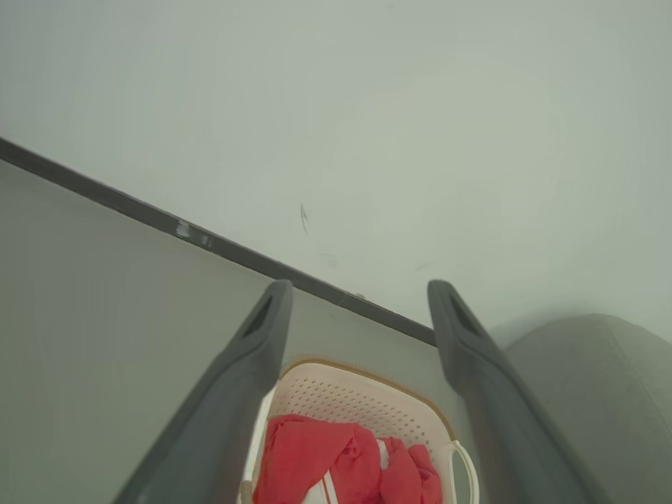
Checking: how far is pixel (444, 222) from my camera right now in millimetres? 610
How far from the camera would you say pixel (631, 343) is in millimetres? 534
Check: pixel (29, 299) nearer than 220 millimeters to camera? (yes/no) no
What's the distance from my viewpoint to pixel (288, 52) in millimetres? 471
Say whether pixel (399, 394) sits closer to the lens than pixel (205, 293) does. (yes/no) yes
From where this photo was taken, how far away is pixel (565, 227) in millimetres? 576
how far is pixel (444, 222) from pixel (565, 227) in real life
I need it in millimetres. 217
